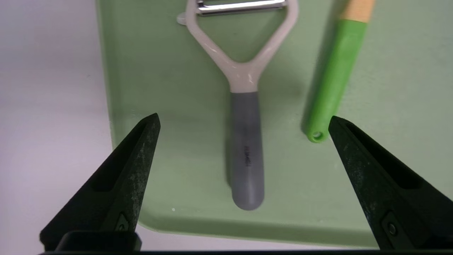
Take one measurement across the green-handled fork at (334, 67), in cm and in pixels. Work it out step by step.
Real size ≈ 1.6 cm
Edges: (325, 64), (351, 73)
Size in pixels = √((351 − 325)² + (73 − 64)²) = 28 px
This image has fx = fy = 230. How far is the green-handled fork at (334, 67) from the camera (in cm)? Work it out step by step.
Distance = focal length × real size ÷ size in pixels = 230 × 1.6 ÷ 28 = 13.1 cm
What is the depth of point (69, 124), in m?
0.171
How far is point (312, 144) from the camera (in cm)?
16.3
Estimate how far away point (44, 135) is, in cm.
17.5
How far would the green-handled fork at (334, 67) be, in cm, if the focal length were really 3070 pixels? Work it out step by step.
Distance = focal length × real size ÷ size in pixels = 3070 × 1.6 ÷ 28 = 175.4 cm
